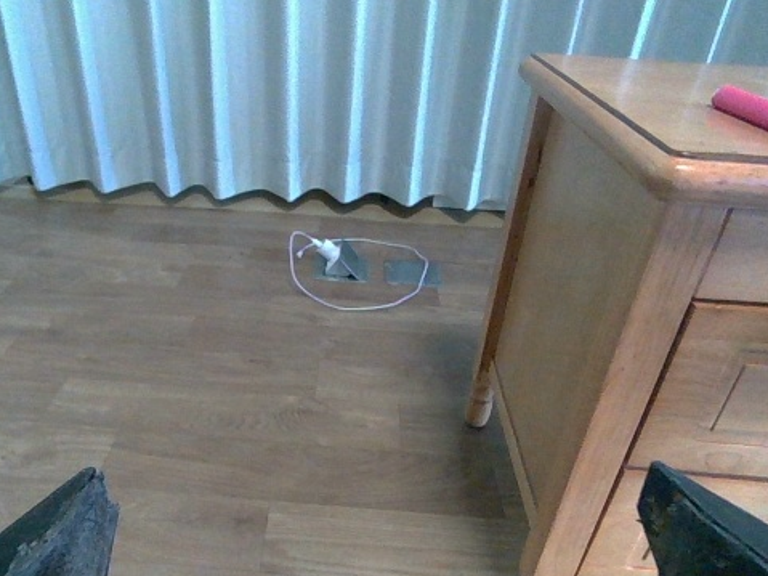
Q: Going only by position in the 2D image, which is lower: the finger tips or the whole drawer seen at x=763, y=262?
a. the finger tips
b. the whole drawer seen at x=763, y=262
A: a
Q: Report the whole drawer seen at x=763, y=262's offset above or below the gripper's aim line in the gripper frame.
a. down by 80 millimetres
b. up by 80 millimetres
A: a
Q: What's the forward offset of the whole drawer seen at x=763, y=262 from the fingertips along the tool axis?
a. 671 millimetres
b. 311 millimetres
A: b
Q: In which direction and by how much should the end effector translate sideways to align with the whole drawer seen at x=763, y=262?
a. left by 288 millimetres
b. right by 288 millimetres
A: b
